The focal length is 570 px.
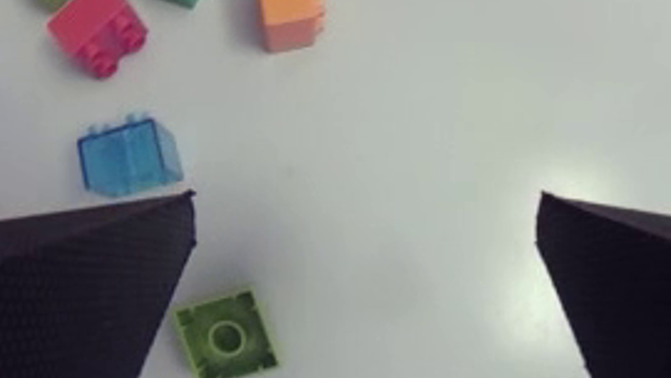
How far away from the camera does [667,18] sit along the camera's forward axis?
239 millimetres

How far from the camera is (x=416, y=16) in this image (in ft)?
0.764

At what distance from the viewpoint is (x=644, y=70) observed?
0.235 metres

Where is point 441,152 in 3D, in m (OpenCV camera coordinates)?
(0.043, -0.014, 0.228)

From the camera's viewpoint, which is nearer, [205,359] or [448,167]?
[205,359]

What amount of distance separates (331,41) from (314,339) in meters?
0.122

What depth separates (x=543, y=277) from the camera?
0.736ft

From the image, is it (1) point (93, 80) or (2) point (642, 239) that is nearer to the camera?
(2) point (642, 239)

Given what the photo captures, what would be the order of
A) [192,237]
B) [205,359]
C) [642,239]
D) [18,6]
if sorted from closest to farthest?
[642,239]
[192,237]
[205,359]
[18,6]

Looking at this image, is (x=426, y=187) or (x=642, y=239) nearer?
(x=642, y=239)

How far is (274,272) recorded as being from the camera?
0.221m

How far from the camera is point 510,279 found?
224mm

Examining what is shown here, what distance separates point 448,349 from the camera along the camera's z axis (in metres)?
0.220

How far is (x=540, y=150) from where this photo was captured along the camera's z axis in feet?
0.753

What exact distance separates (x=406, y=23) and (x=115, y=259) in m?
0.184

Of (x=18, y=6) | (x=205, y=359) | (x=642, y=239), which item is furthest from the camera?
(x=18, y=6)

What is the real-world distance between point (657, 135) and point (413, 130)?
0.117m

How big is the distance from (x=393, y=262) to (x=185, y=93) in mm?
108

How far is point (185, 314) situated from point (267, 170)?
66 mm

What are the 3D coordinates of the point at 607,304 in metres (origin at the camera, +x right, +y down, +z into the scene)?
(0.042, 0.020, 0.081)

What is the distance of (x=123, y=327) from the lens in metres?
0.083

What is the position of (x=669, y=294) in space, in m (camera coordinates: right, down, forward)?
(0.043, 0.016, 0.064)

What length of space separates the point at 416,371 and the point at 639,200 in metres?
0.123
